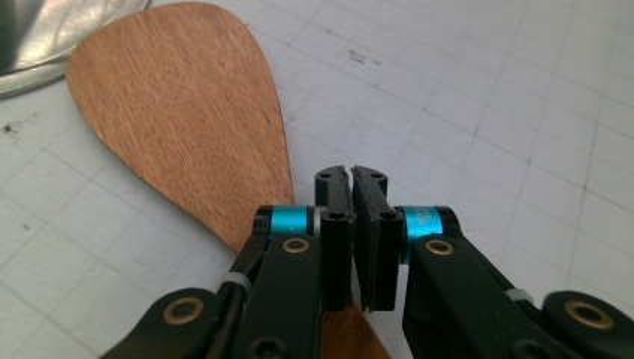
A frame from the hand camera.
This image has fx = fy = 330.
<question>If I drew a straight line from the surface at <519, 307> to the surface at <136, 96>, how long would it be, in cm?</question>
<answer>13.9 centimeters.</answer>
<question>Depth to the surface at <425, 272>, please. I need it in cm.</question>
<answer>6.2 centimeters.</answer>
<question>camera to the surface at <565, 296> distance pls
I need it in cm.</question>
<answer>5.4 centimeters.</answer>
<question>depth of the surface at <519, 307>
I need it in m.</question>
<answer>0.056 meters.</answer>
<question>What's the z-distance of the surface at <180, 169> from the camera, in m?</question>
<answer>0.115 meters.</answer>
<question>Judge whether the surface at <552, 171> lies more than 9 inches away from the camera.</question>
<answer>No.</answer>
